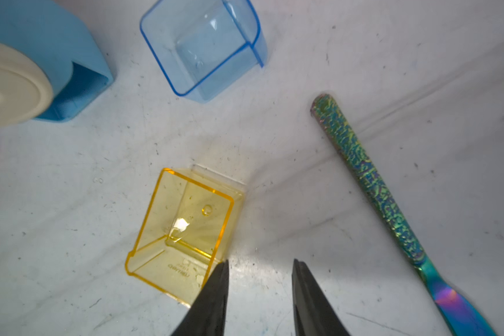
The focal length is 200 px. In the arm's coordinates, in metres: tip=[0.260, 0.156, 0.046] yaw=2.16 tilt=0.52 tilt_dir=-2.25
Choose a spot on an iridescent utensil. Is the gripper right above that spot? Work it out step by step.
Iridescent utensil: at (373, 183)
Spot straight below the gripper: (270, 246)
Error right in the picture: about 0.061 m
Error up in the picture: about 0.040 m
Picture right, in the arm's axes = (cos(yaw), sin(yaw)) = (cos(2.16), sin(2.16)) = (-0.556, 0.831)
Picture up, in the arm's axes = (-sin(yaw), cos(yaw)) = (-0.831, -0.556)
Move = error right * picture right + error up * picture up = 0.061 * (-0.556, 0.831) + 0.040 * (-0.831, -0.556) = (-0.067, 0.028) m
Target = tip + move = (0.260, 0.156) + (-0.067, 0.028) = (0.193, 0.184) m
Length of the move = sqrt((-0.067)^2 + 0.028^2) = 0.073 m
Lined up (within 0.02 m)? 0.073 >= 0.02, so no
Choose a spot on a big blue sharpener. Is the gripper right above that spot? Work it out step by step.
Big blue sharpener: at (49, 46)
Spot straight below the gripper: (270, 246)
Error right in the picture: about -0.112 m
Error up in the picture: about 0.107 m
Picture right, in the arm's axes = (cos(yaw), sin(yaw)) = (cos(2.16), sin(2.16)) = (-0.556, 0.831)
Picture up, in the arm's axes = (-sin(yaw), cos(yaw)) = (-0.831, -0.556)
Move = error right * picture right + error up * picture up = -0.112 * (-0.556, 0.831) + 0.107 * (-0.831, -0.556) = (-0.027, -0.153) m
Target = tip + move = (0.260, 0.156) + (-0.027, -0.153) = (0.233, 0.003) m
Length of the move = sqrt((-0.027)^2 + (-0.153)^2) = 0.155 m
Lined up (within 0.02 m)? 0.155 >= 0.02, so no
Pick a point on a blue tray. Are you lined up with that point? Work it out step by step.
Blue tray: at (207, 44)
Spot straight below the gripper: (270, 246)
Error right in the picture: about -0.043 m
Error up in the picture: about 0.127 m
Picture right, in the arm's axes = (cos(yaw), sin(yaw)) = (cos(2.16), sin(2.16)) = (-0.556, 0.831)
Picture up, in the arm's axes = (-sin(yaw), cos(yaw)) = (-0.831, -0.556)
Move = error right * picture right + error up * picture up = -0.043 * (-0.556, 0.831) + 0.127 * (-0.831, -0.556) = (-0.082, -0.106) m
Target = tip + move = (0.260, 0.156) + (-0.082, -0.106) = (0.178, 0.050) m
Length of the move = sqrt((-0.082)^2 + (-0.106)^2) = 0.134 m
Lined up (within 0.02 m)? 0.134 >= 0.02, so no
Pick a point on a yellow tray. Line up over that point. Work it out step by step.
Yellow tray: at (183, 228)
Spot straight below the gripper: (270, 246)
Error right in the picture: about -0.062 m
Error up in the picture: about 0.009 m
Picture right, in the arm's axes = (cos(yaw), sin(yaw)) = (cos(2.16), sin(2.16)) = (-0.556, 0.831)
Picture up, in the arm's axes = (-sin(yaw), cos(yaw)) = (-0.831, -0.556)
Move = error right * picture right + error up * picture up = -0.062 * (-0.556, 0.831) + 0.009 * (-0.831, -0.556) = (0.027, -0.057) m
Target = tip + move = (0.260, 0.156) + (0.027, -0.057) = (0.287, 0.099) m
Length of the move = sqrt(0.027^2 + (-0.057)^2) = 0.063 m
Lined up already (within 0.02 m)? 0.063 >= 0.02, so no
